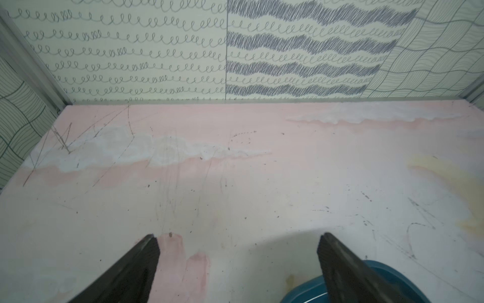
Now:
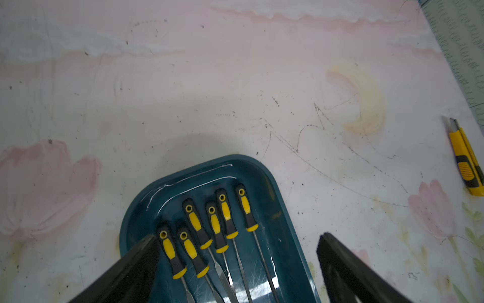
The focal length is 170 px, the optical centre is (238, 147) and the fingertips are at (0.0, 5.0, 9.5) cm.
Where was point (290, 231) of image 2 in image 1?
out of view
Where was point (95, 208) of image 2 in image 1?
out of view
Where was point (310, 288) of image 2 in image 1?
out of view
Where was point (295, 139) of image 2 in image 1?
[405, 241]
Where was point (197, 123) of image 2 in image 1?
[294, 218]
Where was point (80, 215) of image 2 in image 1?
out of view
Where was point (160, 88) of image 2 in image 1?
[257, 184]
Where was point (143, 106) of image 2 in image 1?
[244, 201]
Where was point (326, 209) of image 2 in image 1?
out of view
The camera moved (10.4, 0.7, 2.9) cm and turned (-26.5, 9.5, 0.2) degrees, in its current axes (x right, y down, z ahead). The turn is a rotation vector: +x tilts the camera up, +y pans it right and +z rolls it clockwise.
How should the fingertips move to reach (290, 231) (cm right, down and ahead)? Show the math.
In image 1: out of view, so can't triangulate
Depth by eye ≈ 18.9 cm
Right of the camera ≈ 5.8 cm
Down from the camera ≈ 8.7 cm
From the fingertips = (right, down, depth) - fingertips = (5.8, 8.7, 18.9) - (0.0, 5.0, 9.5) = (5.8, 3.7, 9.4) cm
Between the fingers? no
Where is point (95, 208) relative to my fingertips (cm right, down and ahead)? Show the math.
In image 1: out of view, so can't triangulate
Depth by eye ≈ 21.0 cm
Right of the camera ≈ -17.6 cm
Down from the camera ≈ 7.1 cm
From the fingertips = (right, down, depth) - fingertips = (-17.6, 7.1, 21.0) - (0.0, 5.0, 9.5) = (-17.6, 2.1, 11.5) cm
Between the fingers? no
